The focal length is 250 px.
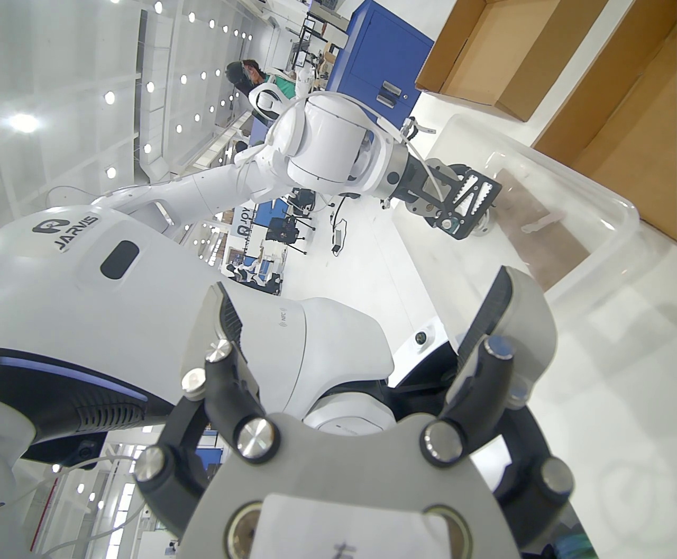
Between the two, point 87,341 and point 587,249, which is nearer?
point 87,341

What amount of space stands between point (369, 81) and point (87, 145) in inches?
180.51

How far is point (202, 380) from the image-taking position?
0.077 metres

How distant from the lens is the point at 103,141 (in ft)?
11.943

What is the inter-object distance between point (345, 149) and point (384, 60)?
1368 mm

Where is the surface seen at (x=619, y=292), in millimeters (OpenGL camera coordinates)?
(261, -24, -231)

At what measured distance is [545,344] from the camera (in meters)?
0.078

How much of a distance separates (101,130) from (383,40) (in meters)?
4.706

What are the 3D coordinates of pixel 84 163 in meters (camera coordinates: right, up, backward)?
(-3.962, 1.560, -3.431)

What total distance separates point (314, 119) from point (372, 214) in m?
2.181

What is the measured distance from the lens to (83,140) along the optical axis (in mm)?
3294

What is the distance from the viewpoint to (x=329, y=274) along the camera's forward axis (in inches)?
116.94

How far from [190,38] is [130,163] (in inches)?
105.65

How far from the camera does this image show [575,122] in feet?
0.855

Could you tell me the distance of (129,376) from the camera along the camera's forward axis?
0.846 ft

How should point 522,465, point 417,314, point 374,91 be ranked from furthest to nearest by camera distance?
1. point 417,314
2. point 374,91
3. point 522,465

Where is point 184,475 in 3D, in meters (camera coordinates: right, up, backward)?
(-0.043, -0.054, -0.061)

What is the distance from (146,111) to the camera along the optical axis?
13.973 ft

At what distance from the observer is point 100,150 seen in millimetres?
3643

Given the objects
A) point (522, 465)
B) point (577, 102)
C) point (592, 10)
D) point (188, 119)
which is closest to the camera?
point (522, 465)

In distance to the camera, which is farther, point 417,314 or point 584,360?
point 417,314

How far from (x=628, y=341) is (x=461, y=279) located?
0.686ft
